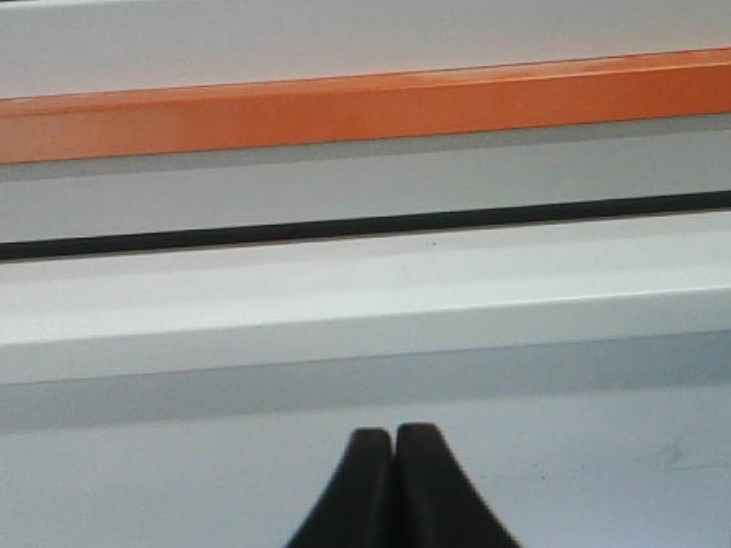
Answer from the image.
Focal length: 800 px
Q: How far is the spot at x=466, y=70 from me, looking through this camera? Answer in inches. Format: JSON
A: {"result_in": 12.7}
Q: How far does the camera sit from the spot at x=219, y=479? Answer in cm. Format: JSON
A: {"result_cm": 35.0}
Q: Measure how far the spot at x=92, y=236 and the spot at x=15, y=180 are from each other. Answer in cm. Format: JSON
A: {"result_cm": 3.8}
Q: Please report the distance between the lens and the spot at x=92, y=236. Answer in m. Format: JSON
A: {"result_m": 0.354}
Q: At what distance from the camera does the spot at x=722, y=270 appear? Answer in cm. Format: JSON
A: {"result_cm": 31.1}
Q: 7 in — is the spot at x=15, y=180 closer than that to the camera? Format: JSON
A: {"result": false}
